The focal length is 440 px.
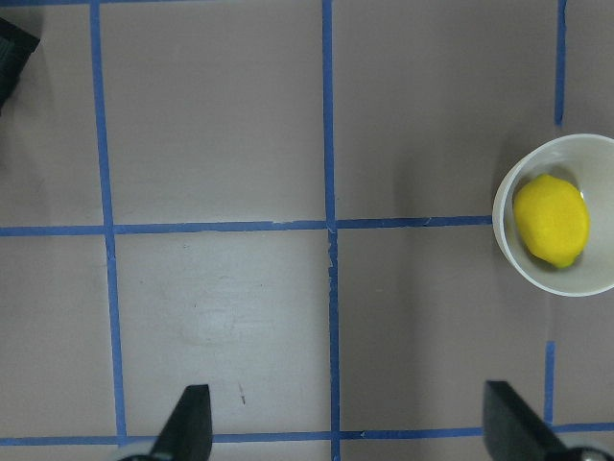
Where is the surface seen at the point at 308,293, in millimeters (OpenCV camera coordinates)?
(-1, 67, 487)

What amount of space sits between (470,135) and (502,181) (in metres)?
0.06

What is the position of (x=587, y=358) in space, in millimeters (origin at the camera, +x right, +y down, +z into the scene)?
(311, 141, 496)

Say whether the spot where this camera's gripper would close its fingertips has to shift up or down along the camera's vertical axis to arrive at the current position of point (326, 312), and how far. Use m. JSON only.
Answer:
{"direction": "down", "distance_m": 0.031}

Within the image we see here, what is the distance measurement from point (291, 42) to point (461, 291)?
32.2 centimetres

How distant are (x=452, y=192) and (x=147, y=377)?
1.285 feet

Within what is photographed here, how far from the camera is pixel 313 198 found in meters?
0.48

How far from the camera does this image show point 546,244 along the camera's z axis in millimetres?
428

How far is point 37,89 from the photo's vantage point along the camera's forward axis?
0.47 meters

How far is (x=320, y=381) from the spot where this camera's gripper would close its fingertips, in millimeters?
353

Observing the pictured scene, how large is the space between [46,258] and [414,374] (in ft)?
1.39

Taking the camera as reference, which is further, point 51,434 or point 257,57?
point 51,434

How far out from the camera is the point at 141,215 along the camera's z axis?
1.568 ft

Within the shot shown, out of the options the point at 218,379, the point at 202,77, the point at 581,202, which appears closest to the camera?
the point at 581,202

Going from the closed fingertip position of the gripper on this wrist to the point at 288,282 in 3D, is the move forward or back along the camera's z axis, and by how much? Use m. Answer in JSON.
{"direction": "forward", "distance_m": 0.325}

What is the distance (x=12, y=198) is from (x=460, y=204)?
1.577 ft

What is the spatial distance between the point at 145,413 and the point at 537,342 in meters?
0.45

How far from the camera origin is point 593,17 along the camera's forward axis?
460 millimetres

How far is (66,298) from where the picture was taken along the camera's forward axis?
1.596ft

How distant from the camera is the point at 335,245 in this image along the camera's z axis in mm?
481

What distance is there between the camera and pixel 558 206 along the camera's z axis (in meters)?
0.42

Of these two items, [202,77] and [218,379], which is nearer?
[202,77]

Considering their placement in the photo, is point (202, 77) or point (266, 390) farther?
point (266, 390)

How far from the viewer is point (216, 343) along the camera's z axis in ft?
1.61

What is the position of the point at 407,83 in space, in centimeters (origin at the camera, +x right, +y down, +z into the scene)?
(10.2, -15.6, 46.5)

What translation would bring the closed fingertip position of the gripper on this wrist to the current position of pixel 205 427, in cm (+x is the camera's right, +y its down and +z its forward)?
(-4.5, 0.4, -2.0)

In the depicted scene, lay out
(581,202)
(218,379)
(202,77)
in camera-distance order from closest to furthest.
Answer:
(581,202) → (202,77) → (218,379)
